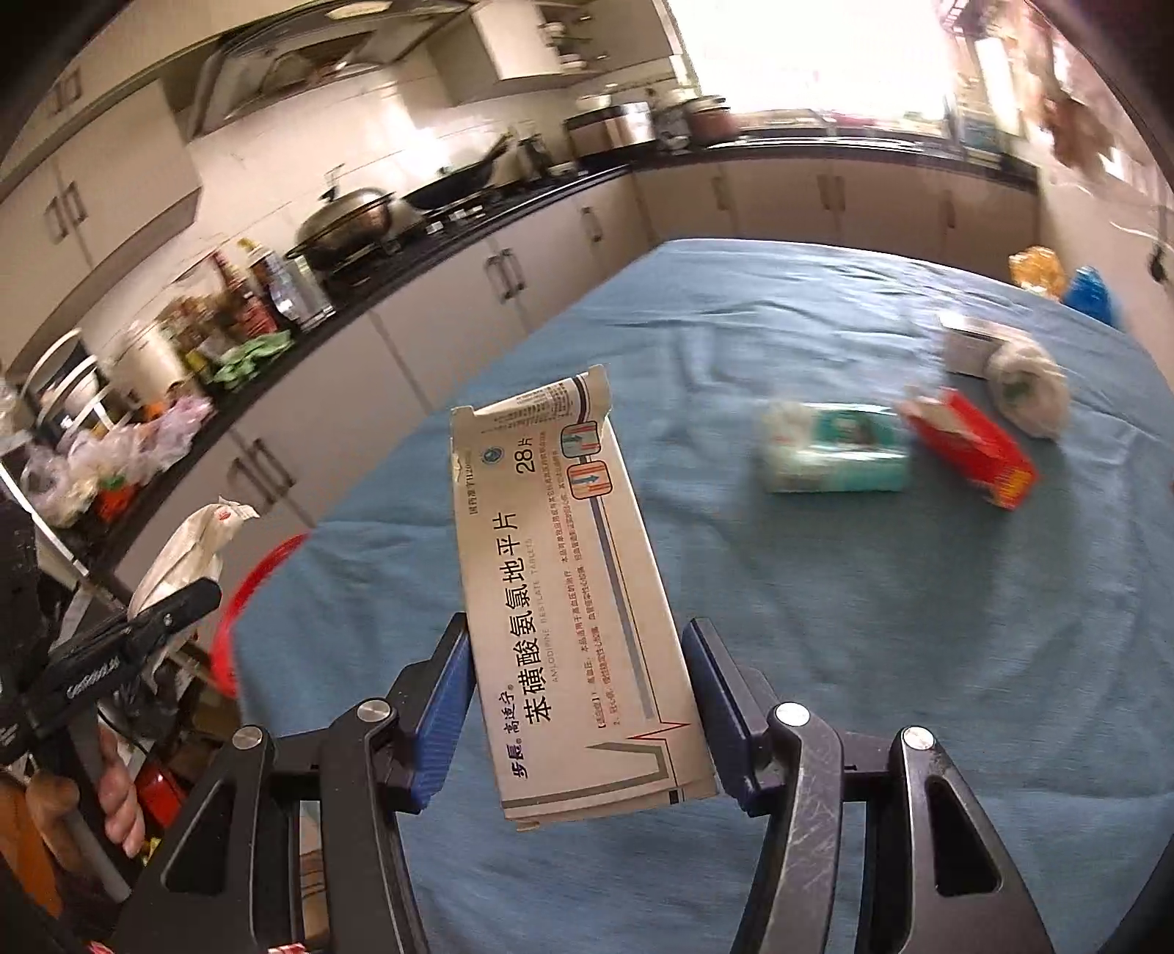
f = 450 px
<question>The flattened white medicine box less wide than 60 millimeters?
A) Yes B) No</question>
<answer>A</answer>
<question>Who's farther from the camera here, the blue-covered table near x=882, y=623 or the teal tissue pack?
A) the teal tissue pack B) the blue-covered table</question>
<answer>A</answer>
